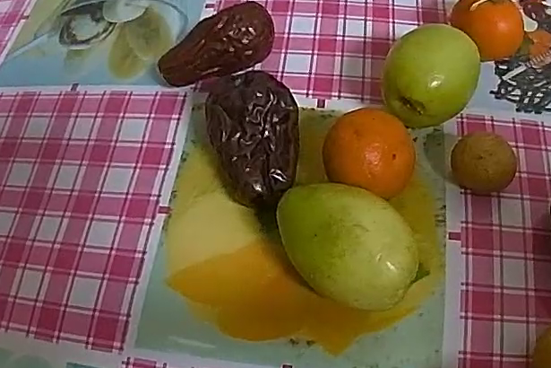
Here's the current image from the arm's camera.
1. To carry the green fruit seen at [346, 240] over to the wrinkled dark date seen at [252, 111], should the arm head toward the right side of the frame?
no
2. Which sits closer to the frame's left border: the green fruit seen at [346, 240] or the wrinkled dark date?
the wrinkled dark date
